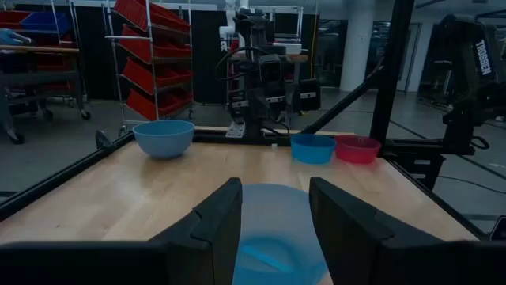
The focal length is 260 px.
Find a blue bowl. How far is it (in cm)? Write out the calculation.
Position in the image: (164, 137)
Endpoints: (136, 139), (191, 139)
Size in the image = 191 - 136 = 55 px
Real size ≈ 12.8 cm
Depth = focal length * real size / size in the image = 260 * 12.8 / 55 = 60.5 cm
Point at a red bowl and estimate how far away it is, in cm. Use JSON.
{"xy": [357, 149], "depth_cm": 63.7}
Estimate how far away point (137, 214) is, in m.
0.409
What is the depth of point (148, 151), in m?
0.615
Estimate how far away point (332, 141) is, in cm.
66.8
